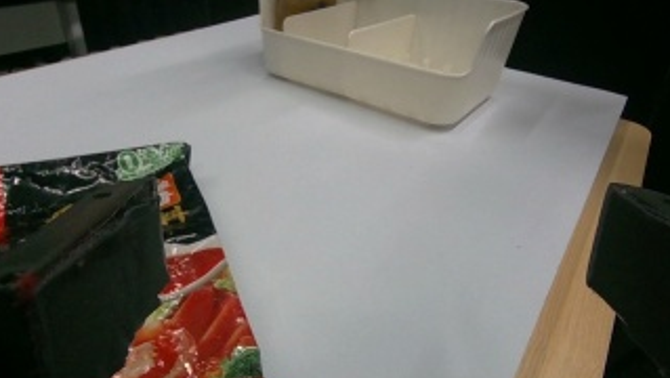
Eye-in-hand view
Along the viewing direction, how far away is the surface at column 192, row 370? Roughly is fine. 16 cm
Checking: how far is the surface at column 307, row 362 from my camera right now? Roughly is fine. 20 cm
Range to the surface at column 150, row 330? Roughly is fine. 17 cm
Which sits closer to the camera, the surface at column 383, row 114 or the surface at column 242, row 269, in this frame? the surface at column 242, row 269
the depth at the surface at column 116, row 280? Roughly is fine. 7 cm
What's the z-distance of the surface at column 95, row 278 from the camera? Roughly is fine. 6 cm
